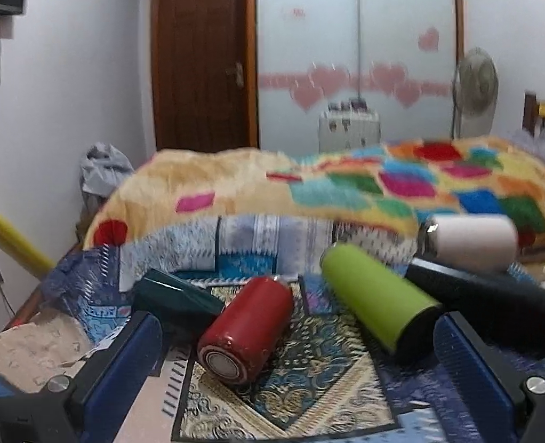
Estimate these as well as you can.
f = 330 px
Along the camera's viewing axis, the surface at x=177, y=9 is 7.5 feet out.
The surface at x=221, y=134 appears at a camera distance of 9.0 feet.
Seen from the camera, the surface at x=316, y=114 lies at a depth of 7.0 feet.
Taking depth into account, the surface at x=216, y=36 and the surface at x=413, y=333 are 9.0 feet apart.
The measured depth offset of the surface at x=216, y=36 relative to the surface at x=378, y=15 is 1.9 feet.
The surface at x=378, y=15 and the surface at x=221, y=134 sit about 5.2 feet from each other.
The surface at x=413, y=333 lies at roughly 0.8 feet from the camera.
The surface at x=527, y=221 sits 2.3 feet from the camera.
